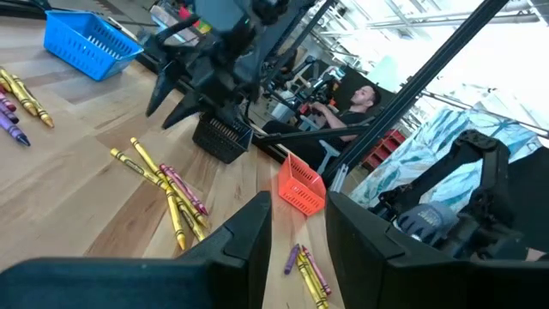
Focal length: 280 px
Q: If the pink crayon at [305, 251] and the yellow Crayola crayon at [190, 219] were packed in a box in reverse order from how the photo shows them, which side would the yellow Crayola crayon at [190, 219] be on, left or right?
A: right
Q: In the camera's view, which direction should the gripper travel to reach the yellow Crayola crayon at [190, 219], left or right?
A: left
